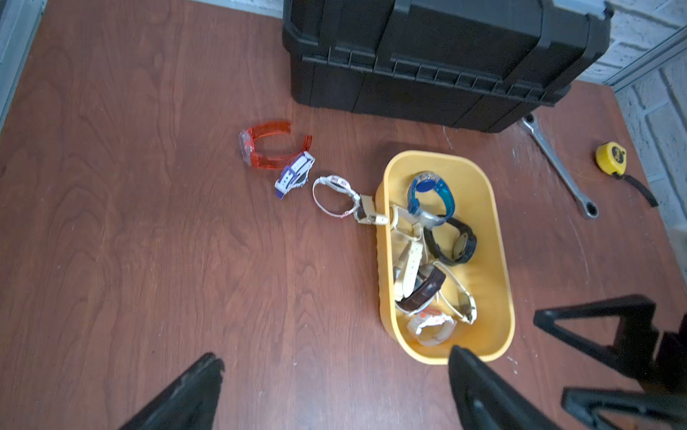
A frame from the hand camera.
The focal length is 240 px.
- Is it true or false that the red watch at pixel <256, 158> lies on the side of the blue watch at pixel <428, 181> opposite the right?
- true
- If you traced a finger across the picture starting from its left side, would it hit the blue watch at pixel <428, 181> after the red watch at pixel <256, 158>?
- yes
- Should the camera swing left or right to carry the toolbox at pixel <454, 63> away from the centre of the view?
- left
